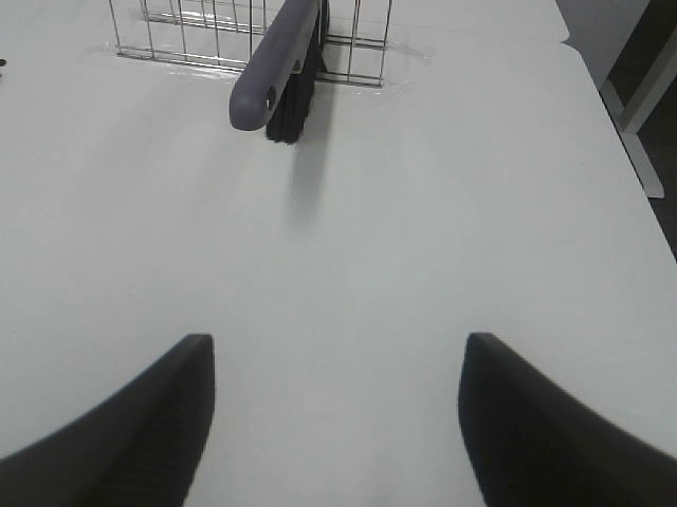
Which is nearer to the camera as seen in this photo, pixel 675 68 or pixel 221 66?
pixel 221 66

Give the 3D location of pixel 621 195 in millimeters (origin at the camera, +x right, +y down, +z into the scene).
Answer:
(274, -38, 517)

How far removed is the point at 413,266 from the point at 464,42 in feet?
1.224

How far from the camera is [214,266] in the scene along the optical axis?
1.391 feet

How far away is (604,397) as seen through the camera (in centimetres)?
37.9

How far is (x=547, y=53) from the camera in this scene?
675 millimetres

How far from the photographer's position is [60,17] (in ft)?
2.083

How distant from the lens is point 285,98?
51.1 centimetres

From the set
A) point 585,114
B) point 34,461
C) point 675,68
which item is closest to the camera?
point 34,461

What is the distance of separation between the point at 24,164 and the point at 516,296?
0.443 m

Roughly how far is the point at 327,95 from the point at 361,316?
28.3 centimetres

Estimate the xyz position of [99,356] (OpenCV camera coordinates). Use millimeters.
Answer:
(-165, 84, 368)

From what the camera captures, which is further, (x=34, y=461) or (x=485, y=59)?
(x=485, y=59)

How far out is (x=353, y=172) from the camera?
50.9cm

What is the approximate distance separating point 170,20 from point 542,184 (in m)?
0.477

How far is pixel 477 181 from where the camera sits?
51.5 cm

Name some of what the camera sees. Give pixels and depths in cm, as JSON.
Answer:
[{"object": "grey brush", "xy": [276, 64], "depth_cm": 40.0}]

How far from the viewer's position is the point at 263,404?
356 millimetres
